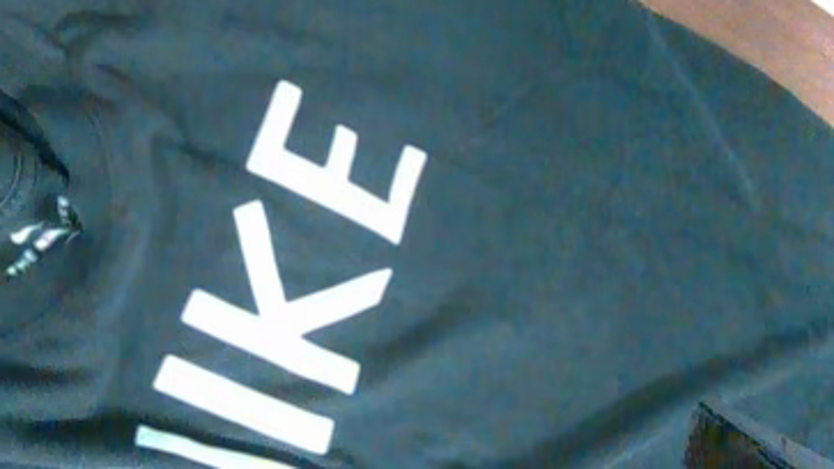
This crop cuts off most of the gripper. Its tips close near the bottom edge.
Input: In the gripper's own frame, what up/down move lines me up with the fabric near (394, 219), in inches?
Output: 3.9 inches down
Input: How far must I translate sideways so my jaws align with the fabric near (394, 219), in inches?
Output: 1.3 inches to the right
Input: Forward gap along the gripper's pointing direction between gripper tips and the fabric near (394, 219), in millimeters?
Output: roughly 243 millimeters
